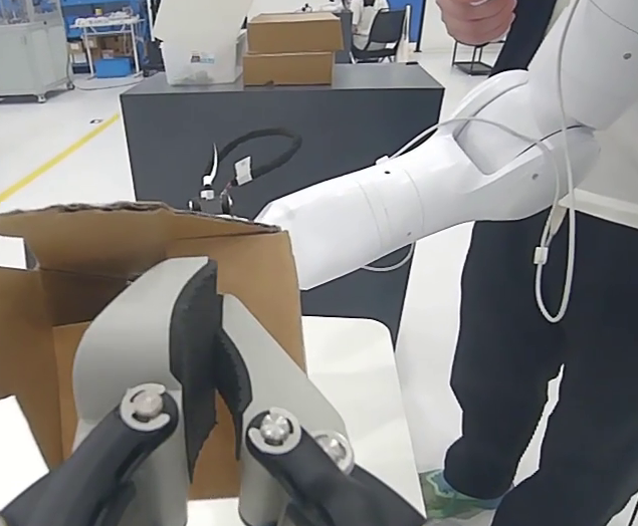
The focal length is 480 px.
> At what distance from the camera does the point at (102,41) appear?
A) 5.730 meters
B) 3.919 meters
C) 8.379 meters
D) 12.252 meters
A)
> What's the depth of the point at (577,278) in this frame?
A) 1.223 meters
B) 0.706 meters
B)
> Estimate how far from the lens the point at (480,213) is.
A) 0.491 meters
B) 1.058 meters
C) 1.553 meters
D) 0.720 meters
A)
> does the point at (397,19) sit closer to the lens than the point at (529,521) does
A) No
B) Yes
A)
